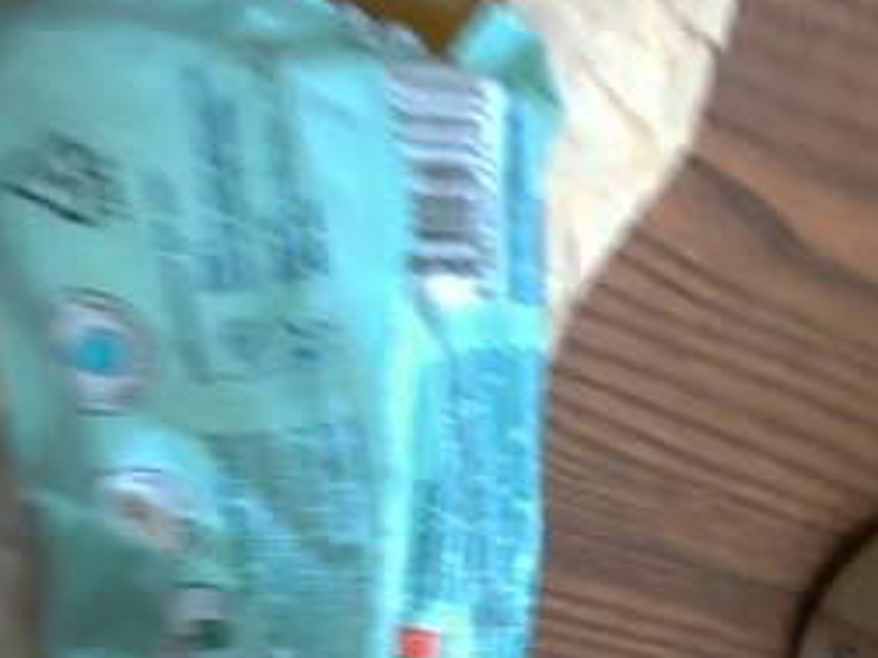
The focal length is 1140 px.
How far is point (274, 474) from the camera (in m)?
0.123
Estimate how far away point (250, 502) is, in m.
0.122
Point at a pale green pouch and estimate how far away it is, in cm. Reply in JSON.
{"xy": [253, 180], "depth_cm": 12.1}
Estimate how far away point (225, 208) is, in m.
0.120
